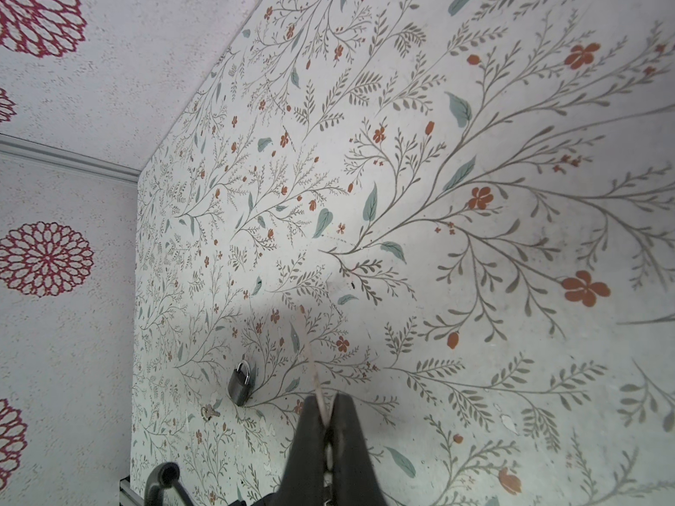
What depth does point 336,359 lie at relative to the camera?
0.902 ft

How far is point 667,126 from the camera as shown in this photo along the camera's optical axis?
147 mm

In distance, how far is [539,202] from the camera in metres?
0.179

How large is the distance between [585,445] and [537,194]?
0.131 m

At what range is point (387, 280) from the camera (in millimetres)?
245

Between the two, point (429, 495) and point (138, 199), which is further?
point (138, 199)

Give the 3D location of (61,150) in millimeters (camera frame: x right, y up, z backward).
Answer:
(-698, 244, -708)

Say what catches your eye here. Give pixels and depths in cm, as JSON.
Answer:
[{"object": "loose key", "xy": [209, 412], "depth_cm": 42.3}]

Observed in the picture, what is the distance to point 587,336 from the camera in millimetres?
161

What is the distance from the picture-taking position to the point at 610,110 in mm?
161

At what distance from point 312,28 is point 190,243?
37.7 cm

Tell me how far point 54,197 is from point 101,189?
0.333 ft

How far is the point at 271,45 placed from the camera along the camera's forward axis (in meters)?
0.392

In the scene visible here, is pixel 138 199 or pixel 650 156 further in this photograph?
pixel 138 199

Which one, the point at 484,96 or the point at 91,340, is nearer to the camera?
the point at 484,96

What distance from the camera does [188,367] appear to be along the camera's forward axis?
1.591 feet

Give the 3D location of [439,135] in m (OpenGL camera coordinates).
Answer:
(0.079, 0.086, -0.224)

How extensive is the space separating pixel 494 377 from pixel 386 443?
102 mm
